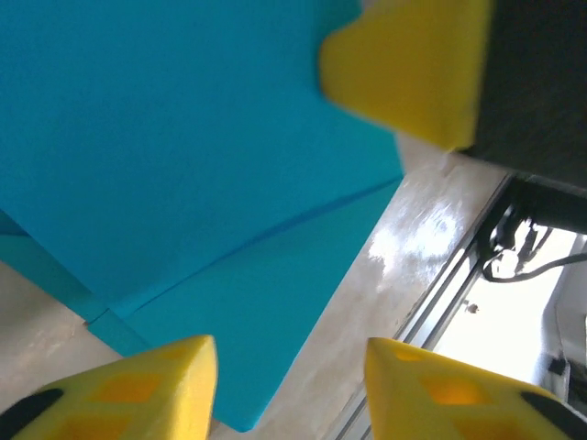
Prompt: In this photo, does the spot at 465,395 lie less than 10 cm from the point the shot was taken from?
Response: Yes

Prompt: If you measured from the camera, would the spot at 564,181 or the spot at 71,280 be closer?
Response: spot at 564,181

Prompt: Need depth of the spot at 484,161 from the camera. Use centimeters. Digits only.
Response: 7.7

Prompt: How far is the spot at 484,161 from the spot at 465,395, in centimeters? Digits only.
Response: 4.8

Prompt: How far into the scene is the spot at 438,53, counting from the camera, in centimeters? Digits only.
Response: 6.9

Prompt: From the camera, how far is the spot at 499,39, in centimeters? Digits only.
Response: 6.5

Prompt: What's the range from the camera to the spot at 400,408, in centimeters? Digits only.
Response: 6.8

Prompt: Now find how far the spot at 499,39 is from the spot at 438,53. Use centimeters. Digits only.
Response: 1.0

